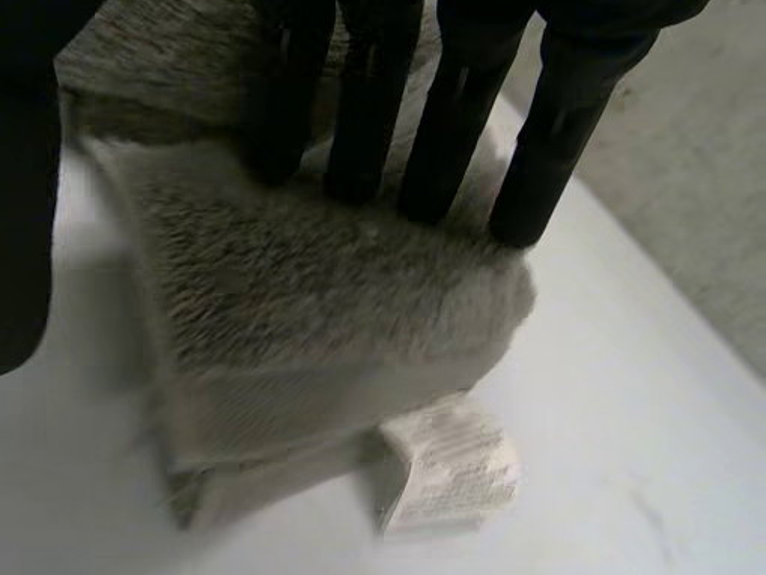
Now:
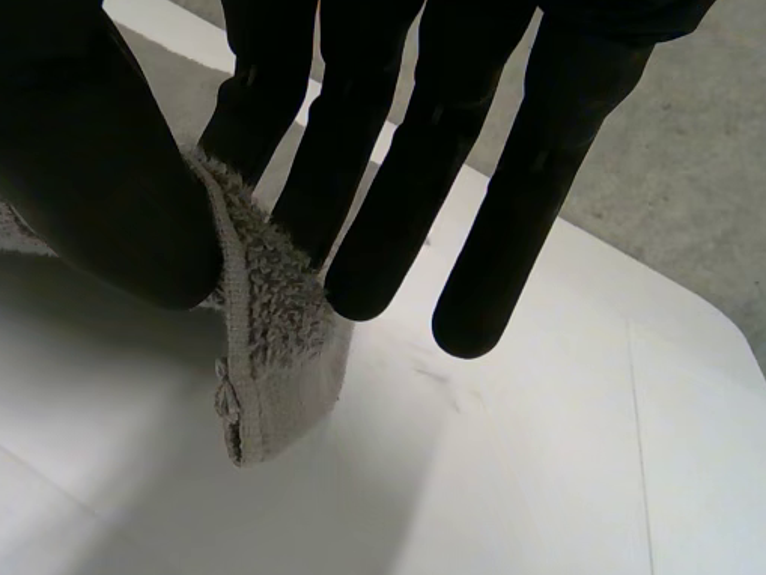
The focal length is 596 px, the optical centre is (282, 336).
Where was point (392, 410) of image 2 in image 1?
[615, 538]
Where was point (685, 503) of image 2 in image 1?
out of view
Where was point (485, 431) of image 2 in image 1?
out of view
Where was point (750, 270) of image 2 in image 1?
out of view
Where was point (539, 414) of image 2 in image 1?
out of view
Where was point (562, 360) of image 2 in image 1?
[753, 530]
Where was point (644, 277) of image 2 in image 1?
out of view
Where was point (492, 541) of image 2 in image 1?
out of view
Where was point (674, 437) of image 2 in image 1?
out of view
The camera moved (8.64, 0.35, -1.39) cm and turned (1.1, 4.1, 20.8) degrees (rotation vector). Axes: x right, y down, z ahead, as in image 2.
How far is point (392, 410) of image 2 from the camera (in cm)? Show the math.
In image 1: (615, 538)
Lens distortion: small
Corrected for the turn = (615, 538) rotated by (-1.1, -4.1, -20.8) degrees = (613, 423)
Shift in x = 613 - 392 = 221 px
Pixels from centre = 613 - 282 = 331 px
Depth = (focal length × move right - pixels from centre × move ahead) / shift = (596 × 8.64 - 331 × (-1.39)) / 221 = (5149.44 - (-460.09)) / 221 = 5609.53 / 221 = 25.4 cm
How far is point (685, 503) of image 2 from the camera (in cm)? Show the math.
In image 1: out of view, so can't triangulate
Depth by eye ≈ 28.8 cm
